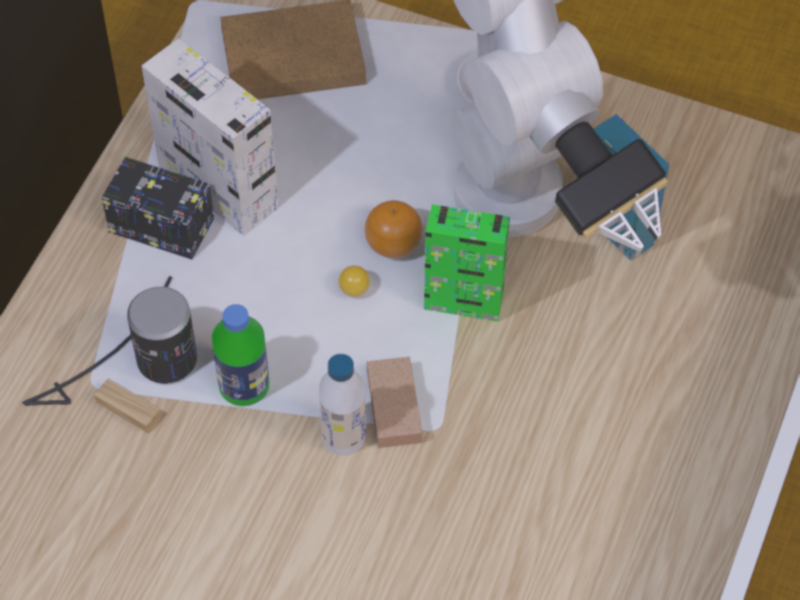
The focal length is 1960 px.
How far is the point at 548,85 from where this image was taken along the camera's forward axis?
217.1 cm

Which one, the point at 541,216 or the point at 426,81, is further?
the point at 426,81

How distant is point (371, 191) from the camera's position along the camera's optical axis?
2525 mm

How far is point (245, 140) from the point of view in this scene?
234.2cm

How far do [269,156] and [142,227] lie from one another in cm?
18.6

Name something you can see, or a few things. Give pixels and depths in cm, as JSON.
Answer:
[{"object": "ball", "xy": [354, 281], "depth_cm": 240.6}]

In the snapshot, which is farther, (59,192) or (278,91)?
(59,192)

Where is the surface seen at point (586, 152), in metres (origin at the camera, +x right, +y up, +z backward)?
(0.207, 0.164, -2.180)

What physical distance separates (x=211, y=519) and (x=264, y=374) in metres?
0.183

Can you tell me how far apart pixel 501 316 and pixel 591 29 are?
1368mm

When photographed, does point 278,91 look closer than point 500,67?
No

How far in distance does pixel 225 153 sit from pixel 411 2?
1.411 metres

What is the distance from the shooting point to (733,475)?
7.553 ft

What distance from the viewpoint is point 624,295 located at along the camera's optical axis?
2.440 metres

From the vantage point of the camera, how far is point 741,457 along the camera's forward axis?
2315 mm

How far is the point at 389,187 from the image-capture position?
99.56 inches

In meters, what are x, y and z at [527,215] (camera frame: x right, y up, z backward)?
(0.160, 0.106, -2.462)

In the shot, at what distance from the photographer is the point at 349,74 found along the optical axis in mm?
2597
